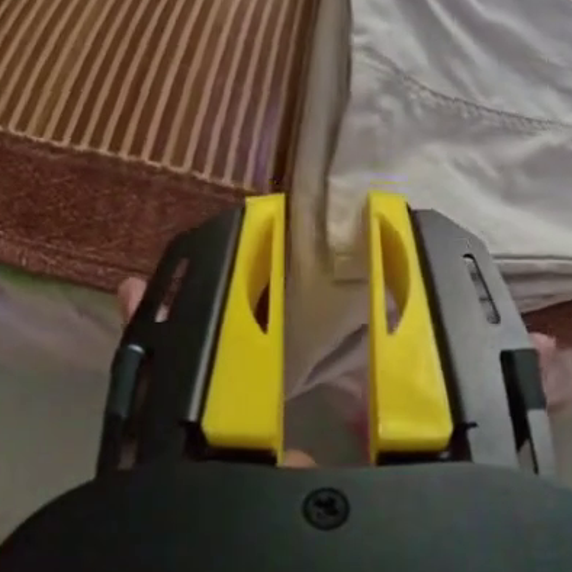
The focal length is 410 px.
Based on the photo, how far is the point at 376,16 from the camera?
0.234 m

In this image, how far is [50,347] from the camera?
248 mm

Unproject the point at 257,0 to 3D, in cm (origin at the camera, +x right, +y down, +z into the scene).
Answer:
(-2.5, -20.4, 25.1)

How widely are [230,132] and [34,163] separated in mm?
118

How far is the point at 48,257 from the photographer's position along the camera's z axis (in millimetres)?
201

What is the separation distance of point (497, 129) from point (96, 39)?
28.8 centimetres

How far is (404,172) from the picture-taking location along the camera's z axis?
0.766 ft

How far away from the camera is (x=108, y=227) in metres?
0.209

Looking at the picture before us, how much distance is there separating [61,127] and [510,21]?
36.1 cm

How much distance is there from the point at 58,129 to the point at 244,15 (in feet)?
0.493

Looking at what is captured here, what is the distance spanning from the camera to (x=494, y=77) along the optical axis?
0.863 ft

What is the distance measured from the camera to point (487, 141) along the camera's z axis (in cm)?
25.6

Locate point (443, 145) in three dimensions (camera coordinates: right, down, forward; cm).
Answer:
(10.4, -9.0, 24.6)

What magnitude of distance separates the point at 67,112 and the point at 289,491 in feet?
0.785

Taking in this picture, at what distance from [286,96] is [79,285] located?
0.172 metres

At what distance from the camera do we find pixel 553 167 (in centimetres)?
27.1

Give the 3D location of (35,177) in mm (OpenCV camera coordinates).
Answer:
(-141, -54, 202)

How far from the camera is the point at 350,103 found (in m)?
0.216
